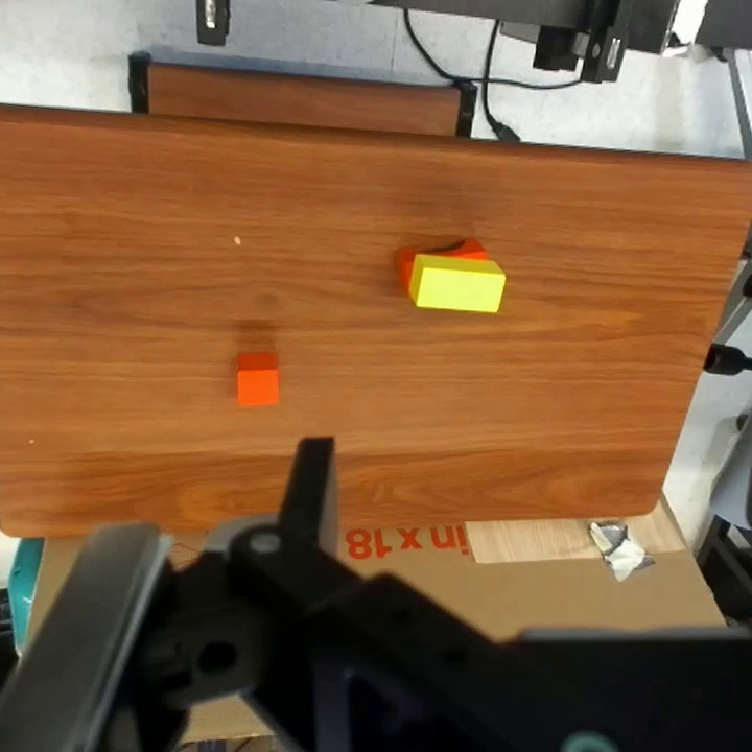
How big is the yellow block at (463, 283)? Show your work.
Actual size: about 6.7 cm
Edges: (411, 279), (503, 287)
Size in the image = sqrt((503 - 411)^2 + (287 - 279)^2) = 92 px
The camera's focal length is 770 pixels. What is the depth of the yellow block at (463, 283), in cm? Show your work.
Depth = focal length * actual size / size in the image = 770 * 6.7 / 92 = 56.1 cm
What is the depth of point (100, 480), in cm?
62.8
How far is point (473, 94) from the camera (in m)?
1.223
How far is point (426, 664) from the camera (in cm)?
8.2
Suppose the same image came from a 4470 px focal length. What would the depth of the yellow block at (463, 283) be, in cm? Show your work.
Depth = focal length * actual size / size in the image = 4470 * 6.7 / 92 = 325.5 cm
